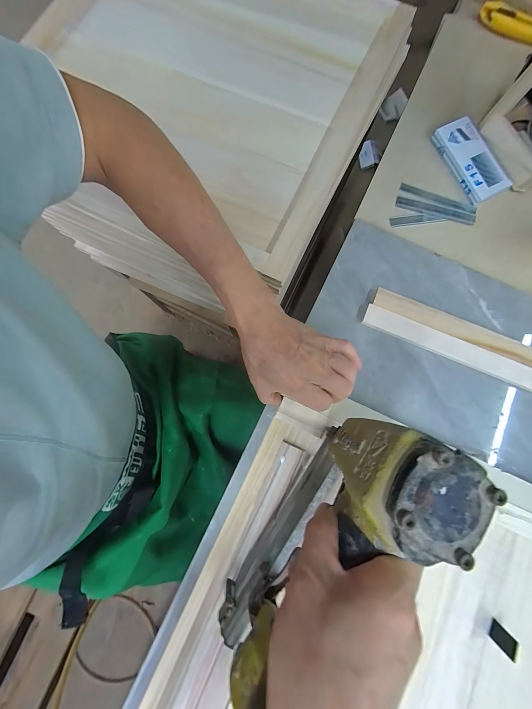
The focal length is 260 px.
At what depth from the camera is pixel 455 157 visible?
0.372m

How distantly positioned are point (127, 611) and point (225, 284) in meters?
1.178

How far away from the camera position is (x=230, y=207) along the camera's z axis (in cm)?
31.2

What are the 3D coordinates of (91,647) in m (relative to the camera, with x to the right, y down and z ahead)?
(-0.567, 0.955, 0.831)

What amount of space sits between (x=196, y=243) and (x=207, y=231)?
0.017m

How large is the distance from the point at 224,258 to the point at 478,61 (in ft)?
1.704

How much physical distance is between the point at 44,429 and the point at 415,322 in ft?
1.328

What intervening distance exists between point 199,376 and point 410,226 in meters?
0.388

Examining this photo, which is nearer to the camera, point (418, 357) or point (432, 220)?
point (418, 357)

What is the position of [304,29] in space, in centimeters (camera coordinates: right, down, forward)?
(5.5, -46.7, 36.8)

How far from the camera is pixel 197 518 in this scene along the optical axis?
15.22 inches

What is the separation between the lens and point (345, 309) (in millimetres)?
343

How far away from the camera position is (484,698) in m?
0.263

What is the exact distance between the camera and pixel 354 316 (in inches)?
13.50

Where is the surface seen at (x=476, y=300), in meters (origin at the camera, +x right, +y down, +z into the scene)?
(0.285, -0.073, 0.345)

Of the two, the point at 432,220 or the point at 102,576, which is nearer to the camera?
the point at 102,576

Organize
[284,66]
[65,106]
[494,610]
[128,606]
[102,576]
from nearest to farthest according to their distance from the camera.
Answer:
1. [65,106]
2. [494,610]
3. [102,576]
4. [284,66]
5. [128,606]

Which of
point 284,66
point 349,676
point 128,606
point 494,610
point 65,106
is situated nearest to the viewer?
point 349,676

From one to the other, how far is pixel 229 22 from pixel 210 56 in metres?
0.083

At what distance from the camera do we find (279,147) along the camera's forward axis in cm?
33.1

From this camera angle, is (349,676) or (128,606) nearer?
(349,676)

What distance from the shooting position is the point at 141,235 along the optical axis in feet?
1.150

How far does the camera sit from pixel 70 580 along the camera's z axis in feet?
0.967
